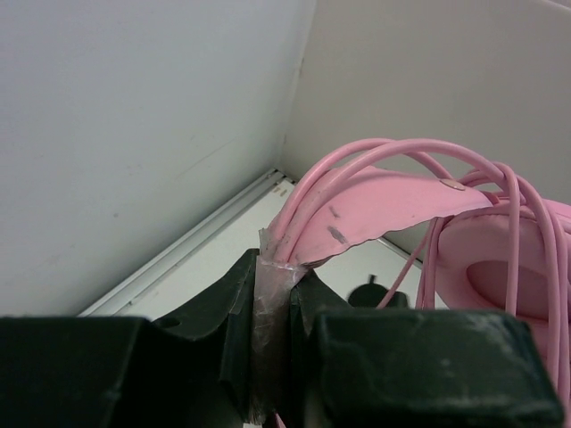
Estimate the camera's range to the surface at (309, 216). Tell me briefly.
The camera is separated from the surface at (309, 216) by 120 millimetres.
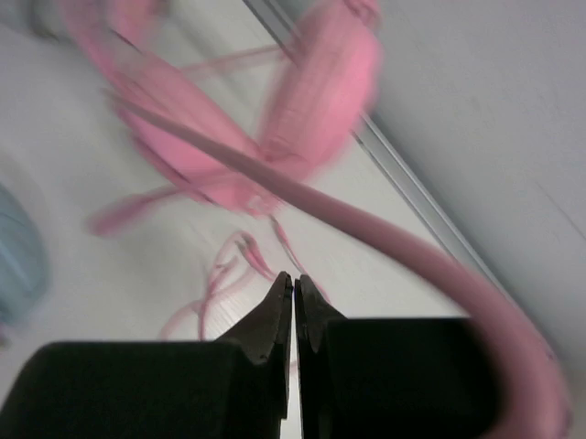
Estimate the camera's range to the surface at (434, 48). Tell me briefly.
The camera is separated from the surface at (434, 48) by 440 millimetres.
